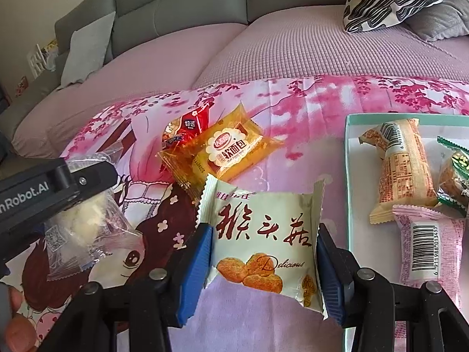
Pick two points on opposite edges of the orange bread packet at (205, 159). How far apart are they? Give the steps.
Real size ≈ 9.7 cm
Edge pixels: (175, 179), (257, 126)
Apparent size = √((257 - 175)² + (179 - 126)²) = 98 px
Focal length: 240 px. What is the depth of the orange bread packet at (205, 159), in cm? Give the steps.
Depth = focal length × real size / apparent size = 240 × 9.7 / 98 = 23.8 cm
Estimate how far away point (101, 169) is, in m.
0.130
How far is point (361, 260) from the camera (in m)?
0.155
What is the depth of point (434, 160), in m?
0.193
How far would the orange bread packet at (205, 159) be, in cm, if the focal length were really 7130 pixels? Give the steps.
Depth = focal length × real size / apparent size = 7130 × 9.7 / 98 = 705.7 cm
